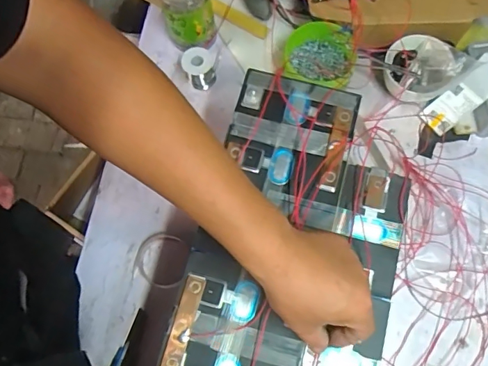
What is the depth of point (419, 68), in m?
0.744
